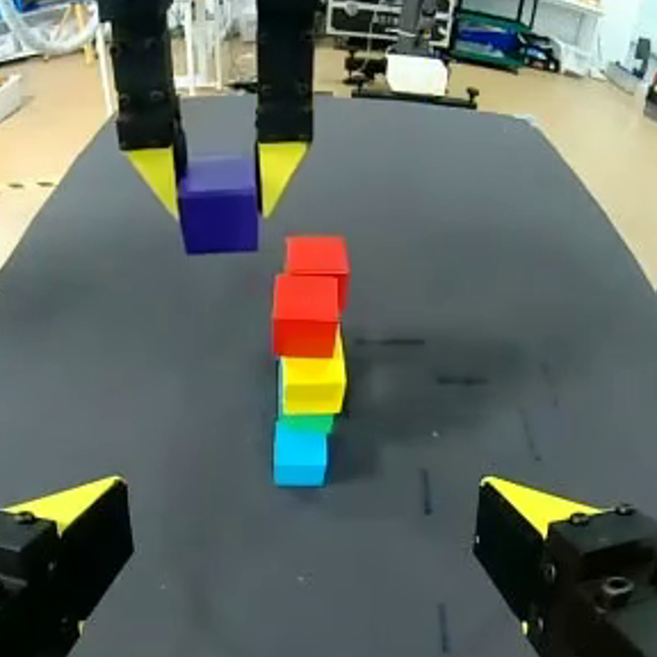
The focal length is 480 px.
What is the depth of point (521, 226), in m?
0.49
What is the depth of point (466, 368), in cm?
35.4
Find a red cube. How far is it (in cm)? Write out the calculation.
Position in the image: (302, 311)
Edges: (305, 277), (305, 357)
Apparent size = 357 − 277 = 80 px
True size ≈ 3.9 cm
Depth = focal length × true size / apparent size = 480 × 3.9 / 80 = 23.4 cm
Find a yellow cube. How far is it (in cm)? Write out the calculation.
Position in the image: (313, 384)
Edges: (281, 371), (345, 371)
Apparent size = 345 − 281 = 64 px
True size ≈ 3.1 cm
Depth = focal length × true size / apparent size = 480 × 3.1 / 64 = 23.2 cm
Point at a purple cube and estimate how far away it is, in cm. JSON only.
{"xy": [217, 195], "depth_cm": 17.6}
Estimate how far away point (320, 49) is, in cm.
345.9
